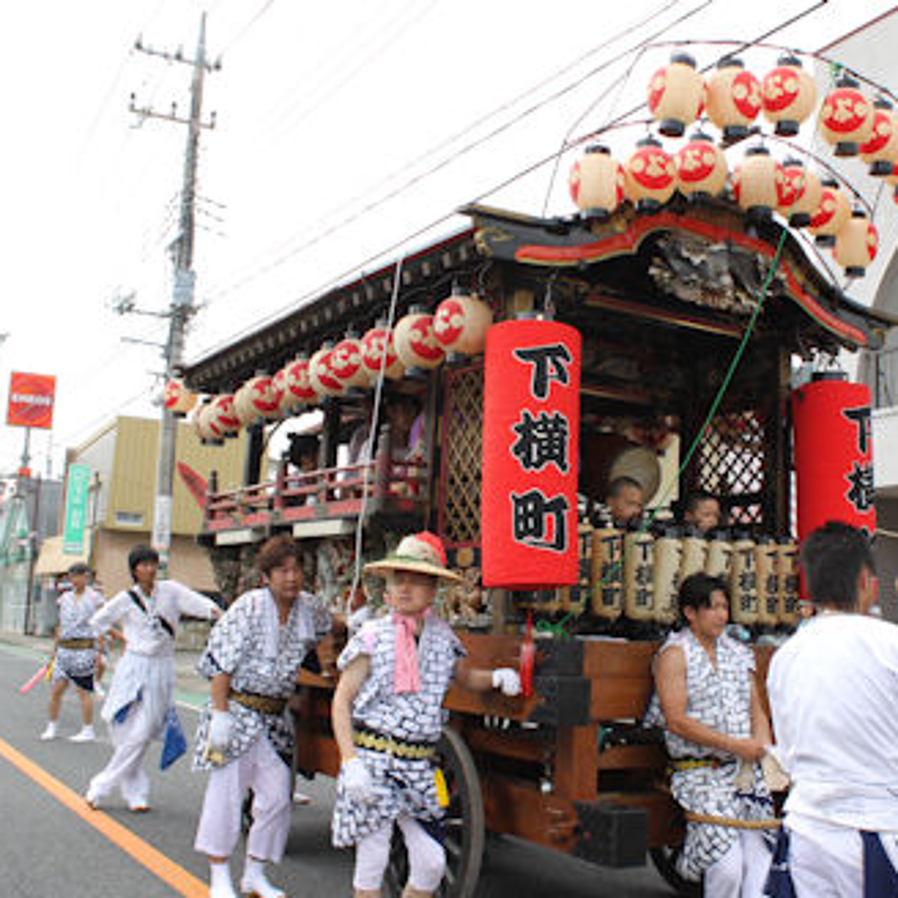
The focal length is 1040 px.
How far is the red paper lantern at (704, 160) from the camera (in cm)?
552.7
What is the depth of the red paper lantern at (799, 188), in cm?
593.0
